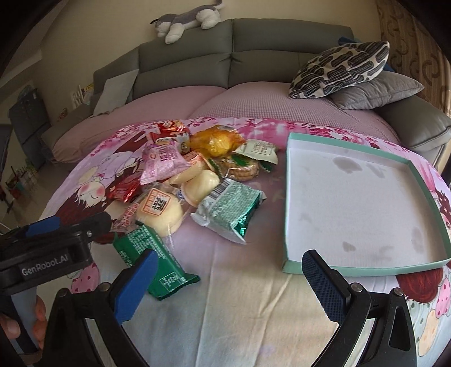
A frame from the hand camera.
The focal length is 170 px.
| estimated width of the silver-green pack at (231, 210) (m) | 0.055 |
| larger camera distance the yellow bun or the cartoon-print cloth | yellow bun |
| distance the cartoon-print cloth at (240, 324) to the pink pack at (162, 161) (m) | 0.198 |
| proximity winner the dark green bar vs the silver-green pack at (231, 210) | dark green bar |
